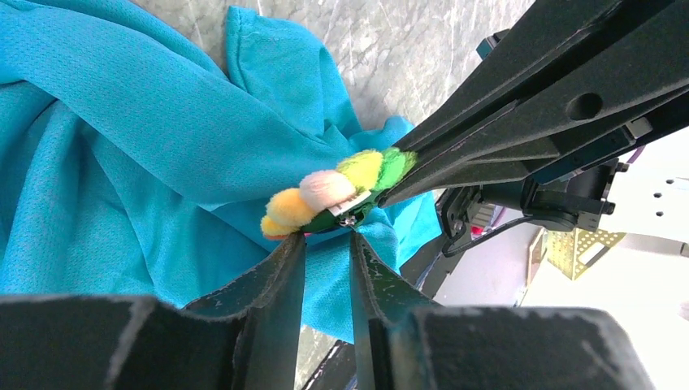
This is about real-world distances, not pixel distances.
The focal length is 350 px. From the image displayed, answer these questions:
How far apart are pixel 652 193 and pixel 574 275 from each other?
27.36 inches

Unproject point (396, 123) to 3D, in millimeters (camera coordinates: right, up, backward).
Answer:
(38, 53, -255)

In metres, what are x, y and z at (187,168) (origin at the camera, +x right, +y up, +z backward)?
(-0.065, 0.012, -0.144)

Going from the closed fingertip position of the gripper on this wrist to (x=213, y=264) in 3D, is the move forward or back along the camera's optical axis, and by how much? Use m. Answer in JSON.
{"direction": "forward", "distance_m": 0.043}

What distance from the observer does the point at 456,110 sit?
128mm

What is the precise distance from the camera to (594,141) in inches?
5.48

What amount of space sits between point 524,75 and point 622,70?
26 mm

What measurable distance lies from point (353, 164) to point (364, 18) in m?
0.190

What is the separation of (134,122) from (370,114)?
0.646 ft

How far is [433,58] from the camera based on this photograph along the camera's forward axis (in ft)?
1.122

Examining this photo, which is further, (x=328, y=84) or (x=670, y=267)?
(x=670, y=267)

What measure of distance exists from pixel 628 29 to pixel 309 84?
0.157 meters

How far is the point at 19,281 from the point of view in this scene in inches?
4.82

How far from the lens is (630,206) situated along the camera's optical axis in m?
0.342

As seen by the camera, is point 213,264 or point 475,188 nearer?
point 213,264

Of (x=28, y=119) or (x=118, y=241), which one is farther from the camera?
(x=118, y=241)

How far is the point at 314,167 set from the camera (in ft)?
0.647

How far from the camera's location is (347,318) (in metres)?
0.179

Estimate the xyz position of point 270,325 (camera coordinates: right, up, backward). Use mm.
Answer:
(-15, -26, -71)

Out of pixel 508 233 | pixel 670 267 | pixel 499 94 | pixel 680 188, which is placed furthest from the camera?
pixel 670 267

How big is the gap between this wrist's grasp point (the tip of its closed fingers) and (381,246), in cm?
5.0

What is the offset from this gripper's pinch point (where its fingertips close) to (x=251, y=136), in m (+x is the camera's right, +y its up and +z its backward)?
(-0.038, 0.046, -0.020)

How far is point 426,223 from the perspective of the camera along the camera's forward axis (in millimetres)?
390

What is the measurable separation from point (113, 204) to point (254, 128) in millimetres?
73

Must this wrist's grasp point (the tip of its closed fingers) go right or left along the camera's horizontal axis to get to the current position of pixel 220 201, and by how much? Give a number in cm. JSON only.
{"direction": "left", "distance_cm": 5.1}

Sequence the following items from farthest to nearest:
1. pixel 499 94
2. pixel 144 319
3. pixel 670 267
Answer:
pixel 670 267, pixel 499 94, pixel 144 319

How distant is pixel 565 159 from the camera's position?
153mm
